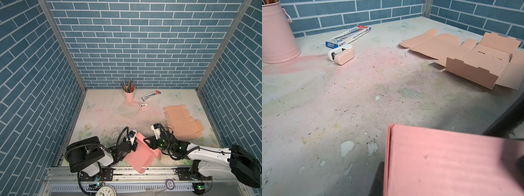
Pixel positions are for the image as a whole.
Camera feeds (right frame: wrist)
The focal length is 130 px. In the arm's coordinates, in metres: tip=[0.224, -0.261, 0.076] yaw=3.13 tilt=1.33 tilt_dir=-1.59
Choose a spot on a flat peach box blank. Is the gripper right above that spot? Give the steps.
Flat peach box blank: pixel (477, 61)
Going straight down, the gripper lands at: (387, 166)
Gap right in the image: about 0.262 m
Gap up in the image: about 0.292 m
Image right, in the arm's axes = (cos(yaw), sin(yaw)) = (cos(3.13), sin(3.13)) = (-1.000, 0.012)
Image up, in the arm's axes = (-sin(yaw), cos(yaw)) = (-0.012, -1.000)
Move = gap right * image right + gap up * image up = 0.262 * (-1.000, 0.012) + 0.292 * (-0.012, -1.000) = (-0.266, -0.289) m
New position = tip + move = (0.224, -0.261) + (-0.266, -0.289) = (-0.042, -0.550) m
Distance to move = sqrt((-0.266)^2 + (-0.289)^2) = 0.393 m
Lined up (within 0.02 m)? 0.393 >= 0.02, so no
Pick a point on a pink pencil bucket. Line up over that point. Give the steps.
Pink pencil bucket: pixel (268, 34)
Going straight down, the gripper lands at: (387, 166)
Gap right in the image: about -0.269 m
Gap up in the image: about 0.267 m
Image right, in the arm's axes = (cos(yaw), sin(yaw)) = (cos(3.13), sin(3.13)) = (-1.000, 0.012)
Image up, in the arm's axes = (-sin(yaw), cos(yaw)) = (-0.012, -1.000)
Move = gap right * image right + gap up * image up = -0.269 * (-1.000, 0.012) + 0.267 * (-0.012, -1.000) = (0.266, -0.270) m
New position = tip + move = (0.224, -0.261) + (0.266, -0.270) = (0.490, -0.531) m
Distance to move = sqrt(0.266^2 + (-0.270)^2) = 0.379 m
Lined up already (within 0.02 m)? 0.379 >= 0.02, so no
